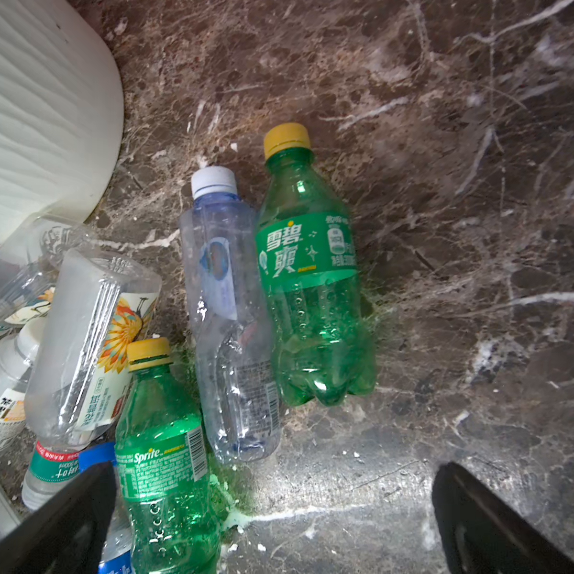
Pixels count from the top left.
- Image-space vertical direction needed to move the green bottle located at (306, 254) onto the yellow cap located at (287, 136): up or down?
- up
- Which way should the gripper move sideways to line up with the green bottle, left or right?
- right
